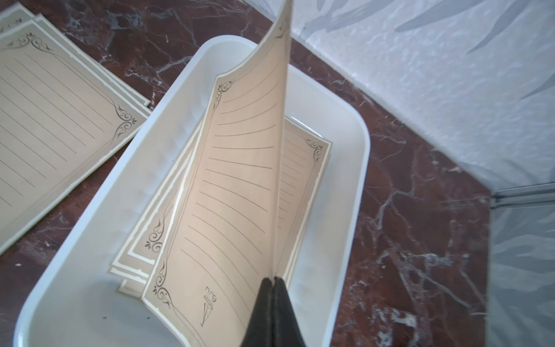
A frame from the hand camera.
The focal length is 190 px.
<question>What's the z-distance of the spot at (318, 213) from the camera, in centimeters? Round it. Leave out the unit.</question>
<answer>29</answer>
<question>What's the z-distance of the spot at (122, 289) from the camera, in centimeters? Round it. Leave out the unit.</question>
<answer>21</answer>
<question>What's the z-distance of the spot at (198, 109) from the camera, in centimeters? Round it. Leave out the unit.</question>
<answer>26</answer>
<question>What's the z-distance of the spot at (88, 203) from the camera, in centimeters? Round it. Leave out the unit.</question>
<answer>22</answer>
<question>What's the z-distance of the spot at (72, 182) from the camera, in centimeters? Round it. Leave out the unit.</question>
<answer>22</answer>
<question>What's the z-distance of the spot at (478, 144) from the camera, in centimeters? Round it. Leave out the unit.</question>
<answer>42</answer>
